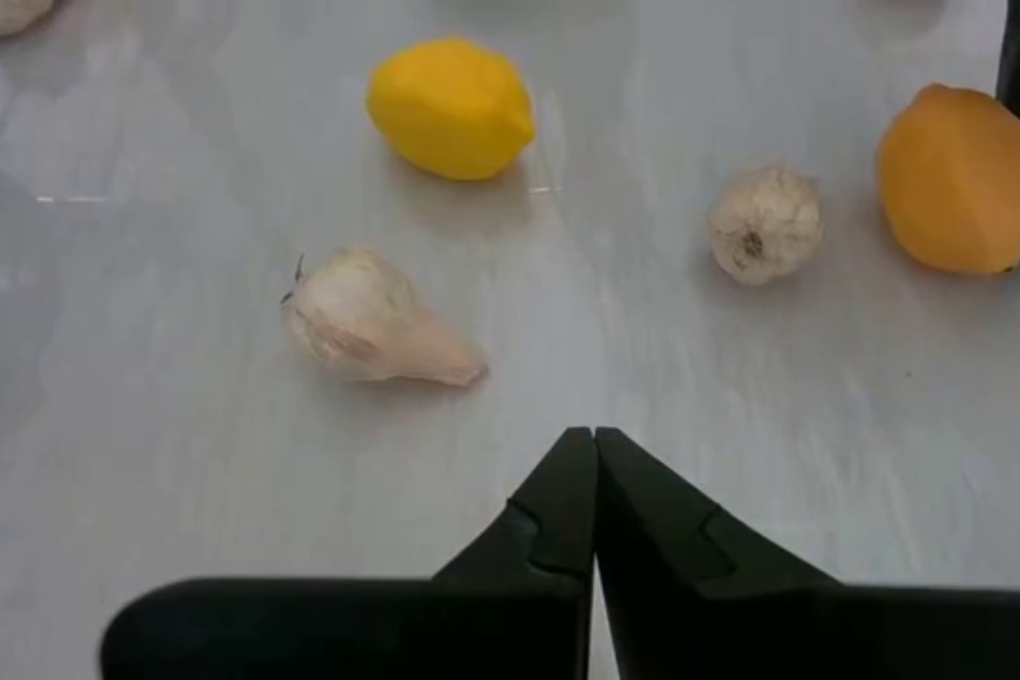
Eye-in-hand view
Considering the gripper fingers open to 7 cm, is the lemon too wide to fit between them?
=> no
In this photo, which way must the lemon travel vertically to reach the garlic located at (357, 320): up or down?
=> down
